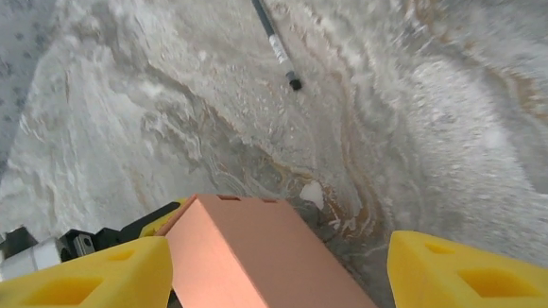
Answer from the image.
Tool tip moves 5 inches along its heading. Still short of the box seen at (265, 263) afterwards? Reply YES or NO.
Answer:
NO
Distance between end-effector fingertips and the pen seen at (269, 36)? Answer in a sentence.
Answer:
The separation between the fingertips and the pen seen at (269, 36) measures 24.6 centimeters.
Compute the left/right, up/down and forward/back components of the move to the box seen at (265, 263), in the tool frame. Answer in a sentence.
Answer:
The TCP reaches the box seen at (265, 263) after a tool-frame translation of 0.5 centimeters to the left, 7.1 centimeters down and 6.0 centimeters forward.
